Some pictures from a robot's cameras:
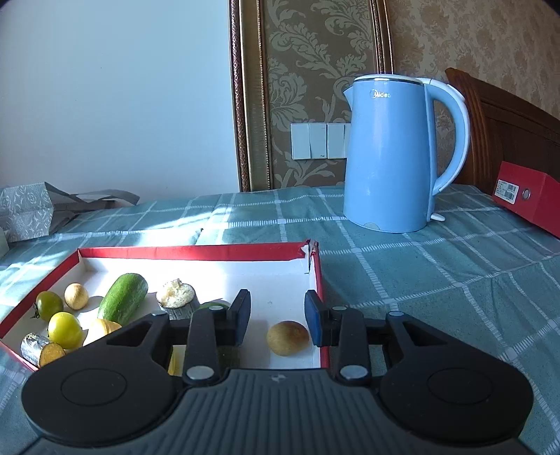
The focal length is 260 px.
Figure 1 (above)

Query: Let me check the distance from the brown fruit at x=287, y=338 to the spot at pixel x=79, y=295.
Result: Roughly 0.222 m.
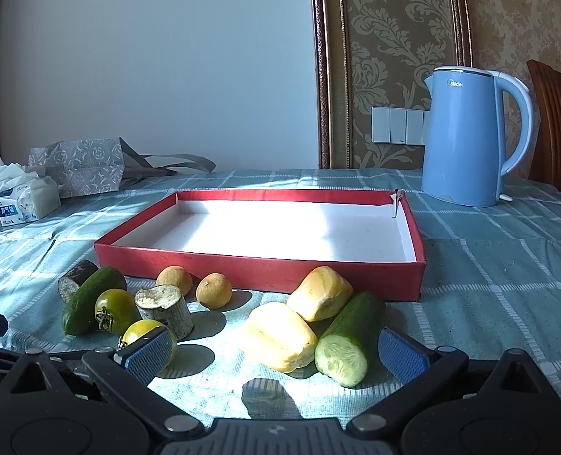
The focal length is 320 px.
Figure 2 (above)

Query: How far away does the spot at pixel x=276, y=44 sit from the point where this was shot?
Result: Roughly 0.729 m.
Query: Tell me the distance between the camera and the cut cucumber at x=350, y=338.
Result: Roughly 0.164 m.
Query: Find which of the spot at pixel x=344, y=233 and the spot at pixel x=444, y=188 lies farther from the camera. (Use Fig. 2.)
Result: The spot at pixel x=444, y=188.
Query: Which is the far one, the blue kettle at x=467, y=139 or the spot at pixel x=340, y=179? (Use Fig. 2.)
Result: The spot at pixel x=340, y=179.
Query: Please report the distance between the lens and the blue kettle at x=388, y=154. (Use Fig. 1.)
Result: Roughly 0.335 m.
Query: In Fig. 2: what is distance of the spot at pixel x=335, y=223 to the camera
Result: Roughly 0.382 m.
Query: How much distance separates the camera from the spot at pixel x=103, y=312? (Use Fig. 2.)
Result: Roughly 0.199 m.
